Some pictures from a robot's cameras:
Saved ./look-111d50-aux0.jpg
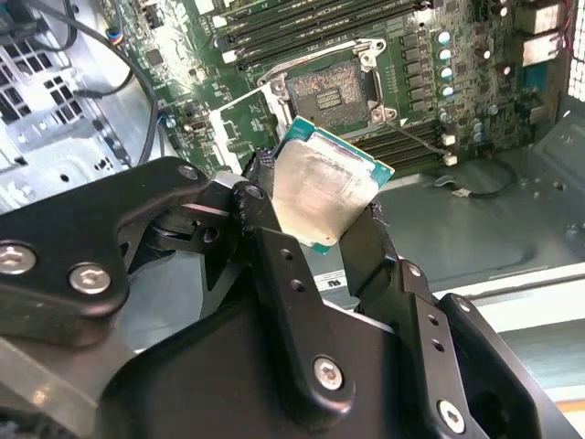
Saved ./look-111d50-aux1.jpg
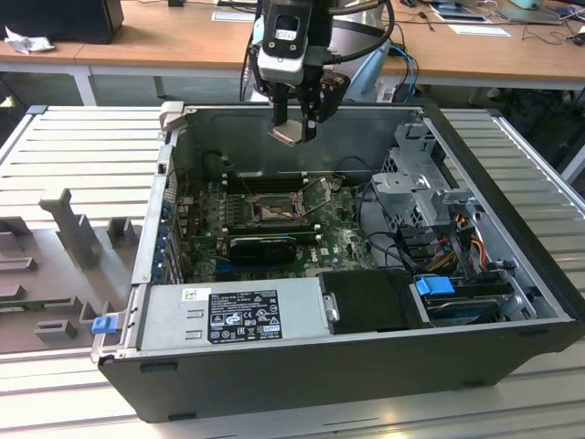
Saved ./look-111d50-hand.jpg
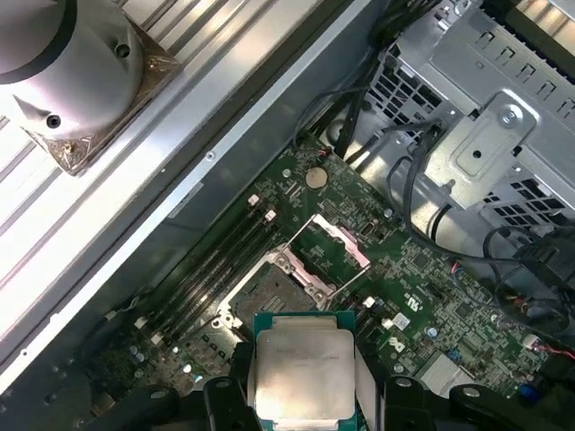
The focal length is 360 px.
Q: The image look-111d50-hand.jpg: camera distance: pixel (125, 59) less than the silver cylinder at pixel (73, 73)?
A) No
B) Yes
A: A
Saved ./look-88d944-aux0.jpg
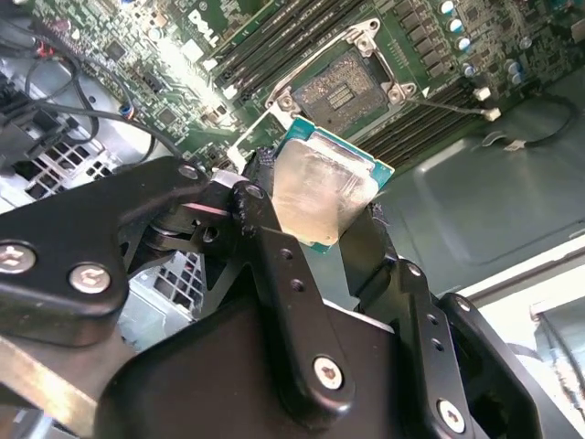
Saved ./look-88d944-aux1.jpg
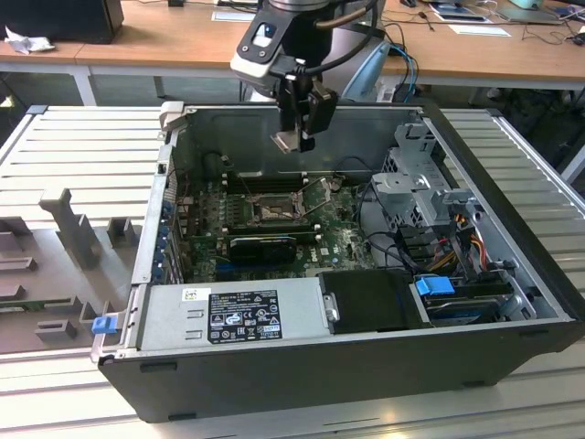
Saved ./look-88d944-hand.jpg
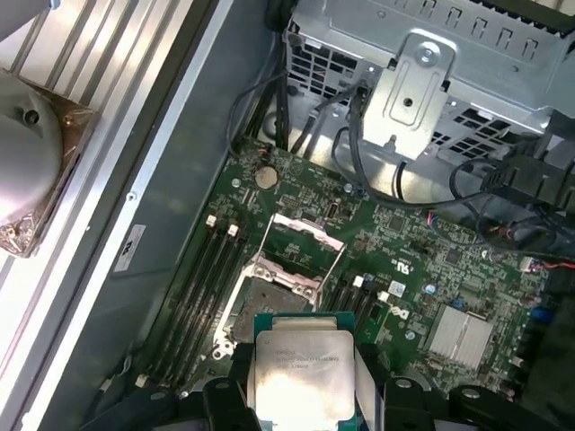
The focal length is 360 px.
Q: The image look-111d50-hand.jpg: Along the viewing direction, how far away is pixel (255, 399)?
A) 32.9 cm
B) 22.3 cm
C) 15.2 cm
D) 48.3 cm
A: C
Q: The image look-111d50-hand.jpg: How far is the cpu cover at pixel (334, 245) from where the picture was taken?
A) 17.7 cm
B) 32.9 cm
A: B
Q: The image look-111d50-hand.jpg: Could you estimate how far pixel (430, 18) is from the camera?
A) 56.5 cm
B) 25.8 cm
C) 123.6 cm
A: B
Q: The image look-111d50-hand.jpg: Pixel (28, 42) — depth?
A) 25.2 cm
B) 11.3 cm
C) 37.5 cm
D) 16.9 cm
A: A
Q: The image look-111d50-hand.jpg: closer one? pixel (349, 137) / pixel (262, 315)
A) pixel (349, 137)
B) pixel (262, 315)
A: B
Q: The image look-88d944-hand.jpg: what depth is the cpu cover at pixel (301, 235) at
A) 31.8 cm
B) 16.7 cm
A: A
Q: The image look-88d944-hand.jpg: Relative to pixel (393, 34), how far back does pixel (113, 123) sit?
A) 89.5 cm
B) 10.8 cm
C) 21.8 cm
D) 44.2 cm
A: B
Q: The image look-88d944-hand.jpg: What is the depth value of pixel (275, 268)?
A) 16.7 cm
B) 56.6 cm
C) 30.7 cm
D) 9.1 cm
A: C
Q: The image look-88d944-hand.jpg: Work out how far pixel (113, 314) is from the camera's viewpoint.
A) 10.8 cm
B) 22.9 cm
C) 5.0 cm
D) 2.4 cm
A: B
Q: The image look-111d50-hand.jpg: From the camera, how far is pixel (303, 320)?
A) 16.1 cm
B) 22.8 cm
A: A
